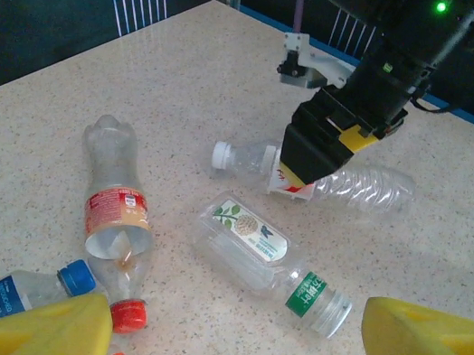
Held up as a printed transparency and seen from its reverse side, which side of the small white cap at (222, 153) would the red cap at (128, 312) be on, right or left?
A: right B: left
A
From the camera, which is not to the right of the other, the red cap at (128, 312) or the small white cap at (222, 153)?
A: the red cap B: the small white cap
A
If the photo were a map with north at the top, would the small white cap at (222, 153) be south of the red cap at (128, 312)?
A: yes B: no
B
